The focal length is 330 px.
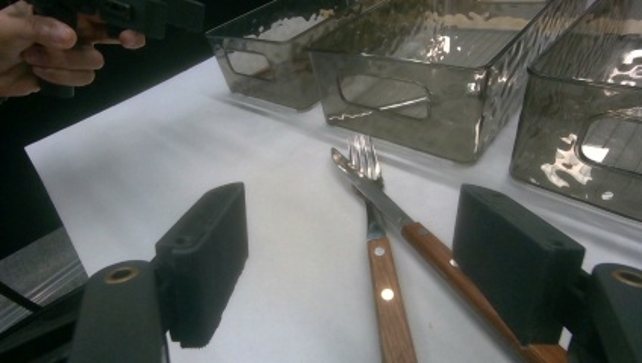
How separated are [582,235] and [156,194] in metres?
0.321

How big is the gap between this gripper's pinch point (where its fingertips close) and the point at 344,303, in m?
0.095

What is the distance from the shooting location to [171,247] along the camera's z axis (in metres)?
0.065

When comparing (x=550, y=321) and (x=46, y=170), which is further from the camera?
(x=46, y=170)

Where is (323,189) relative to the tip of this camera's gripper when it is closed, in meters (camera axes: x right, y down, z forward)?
(-0.007, 0.000, 0.146)

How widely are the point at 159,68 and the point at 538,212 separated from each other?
0.905m

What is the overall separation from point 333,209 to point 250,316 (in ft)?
0.301

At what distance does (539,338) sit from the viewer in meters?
0.072

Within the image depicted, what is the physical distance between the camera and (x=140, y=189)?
1.030 ft

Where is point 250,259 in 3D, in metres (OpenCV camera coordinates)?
(-0.047, 0.053, 0.223)

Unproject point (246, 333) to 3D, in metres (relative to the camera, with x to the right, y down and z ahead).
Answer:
(-0.042, 0.085, 0.184)

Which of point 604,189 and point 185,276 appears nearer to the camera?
point 185,276

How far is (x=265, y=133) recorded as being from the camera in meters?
0.341

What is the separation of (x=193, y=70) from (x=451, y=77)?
0.452 m

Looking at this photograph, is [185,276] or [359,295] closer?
[185,276]

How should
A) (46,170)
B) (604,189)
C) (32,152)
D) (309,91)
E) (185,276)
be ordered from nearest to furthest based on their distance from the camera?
(185,276)
(604,189)
(309,91)
(46,170)
(32,152)

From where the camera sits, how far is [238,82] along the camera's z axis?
411 millimetres

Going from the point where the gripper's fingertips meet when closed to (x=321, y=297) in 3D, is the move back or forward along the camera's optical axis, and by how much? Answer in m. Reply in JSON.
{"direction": "forward", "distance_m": 0.078}

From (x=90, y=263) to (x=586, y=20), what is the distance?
0.399 m

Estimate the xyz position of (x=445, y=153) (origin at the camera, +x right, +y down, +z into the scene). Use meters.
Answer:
(0.094, -0.021, 0.246)

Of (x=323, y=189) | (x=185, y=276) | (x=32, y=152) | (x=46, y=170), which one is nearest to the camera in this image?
(x=185, y=276)

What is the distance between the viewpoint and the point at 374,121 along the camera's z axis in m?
0.279

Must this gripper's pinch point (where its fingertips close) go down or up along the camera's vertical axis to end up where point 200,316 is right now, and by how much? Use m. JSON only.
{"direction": "down", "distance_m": 0.022}

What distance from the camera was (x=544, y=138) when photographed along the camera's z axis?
0.620 ft

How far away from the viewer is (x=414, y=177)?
247mm

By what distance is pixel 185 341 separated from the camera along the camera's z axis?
70mm

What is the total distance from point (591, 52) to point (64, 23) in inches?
15.72
